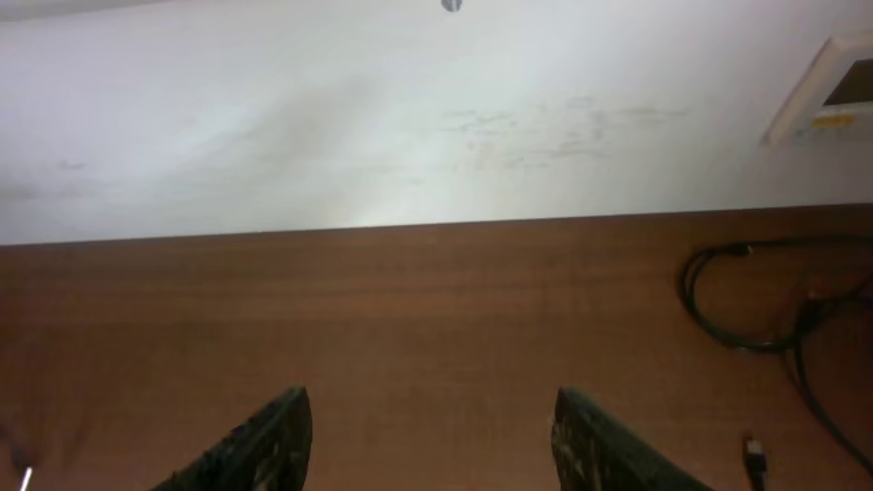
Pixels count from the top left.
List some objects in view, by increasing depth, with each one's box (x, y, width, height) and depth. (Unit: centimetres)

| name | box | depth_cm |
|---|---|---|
| black cable | [743, 436, 25, 55] | 44.9 |
| black cable | [678, 235, 195, 242] | 52.4 |

